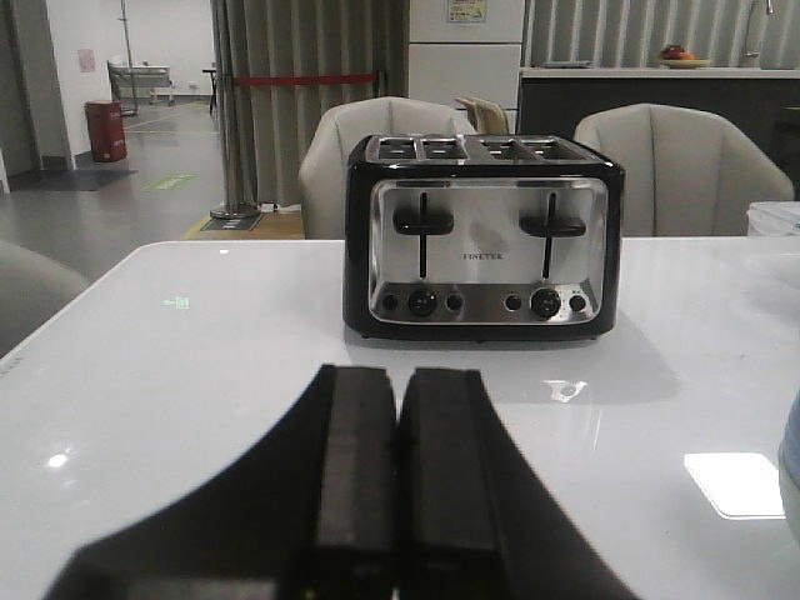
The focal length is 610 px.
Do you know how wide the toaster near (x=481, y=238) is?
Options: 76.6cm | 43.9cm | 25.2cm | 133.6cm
25.2cm
